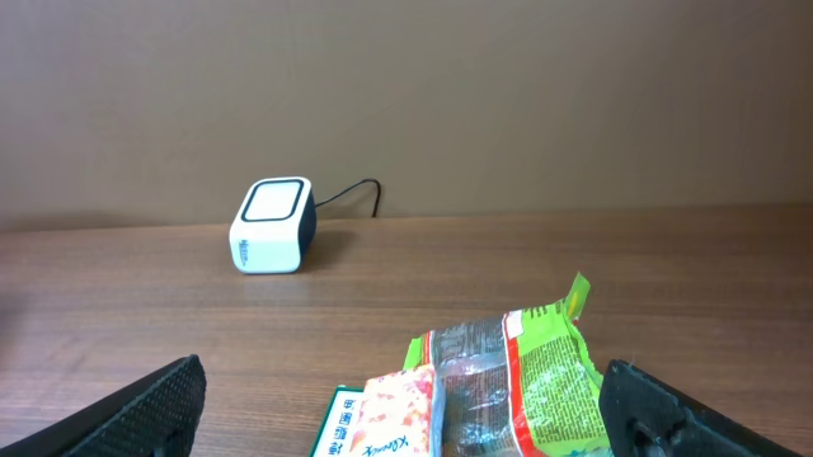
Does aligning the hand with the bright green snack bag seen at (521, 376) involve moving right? yes
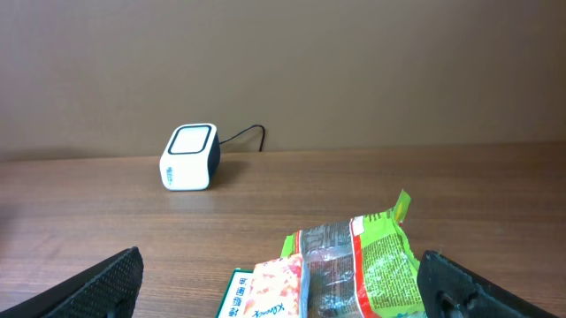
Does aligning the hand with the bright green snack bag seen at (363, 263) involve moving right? yes
